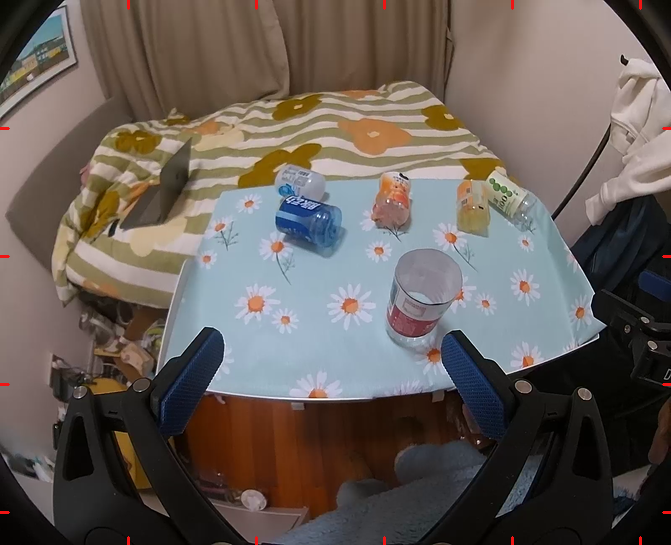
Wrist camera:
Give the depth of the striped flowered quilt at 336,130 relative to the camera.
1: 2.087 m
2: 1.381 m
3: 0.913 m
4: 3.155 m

3

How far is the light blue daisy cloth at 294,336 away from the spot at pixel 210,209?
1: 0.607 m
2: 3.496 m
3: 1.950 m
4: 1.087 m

1

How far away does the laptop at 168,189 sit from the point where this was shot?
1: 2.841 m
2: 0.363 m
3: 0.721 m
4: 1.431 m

3

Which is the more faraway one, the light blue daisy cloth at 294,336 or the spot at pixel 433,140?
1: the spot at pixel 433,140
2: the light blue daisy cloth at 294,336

1

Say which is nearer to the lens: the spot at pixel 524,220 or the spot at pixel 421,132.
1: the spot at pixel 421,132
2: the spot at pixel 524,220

2

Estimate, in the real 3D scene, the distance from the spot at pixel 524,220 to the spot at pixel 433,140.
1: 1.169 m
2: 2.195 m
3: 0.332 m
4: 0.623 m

4

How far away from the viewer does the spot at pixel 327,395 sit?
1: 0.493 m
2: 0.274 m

2

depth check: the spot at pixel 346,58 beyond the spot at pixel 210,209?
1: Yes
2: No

1

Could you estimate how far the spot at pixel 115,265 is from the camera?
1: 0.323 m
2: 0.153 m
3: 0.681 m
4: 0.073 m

3

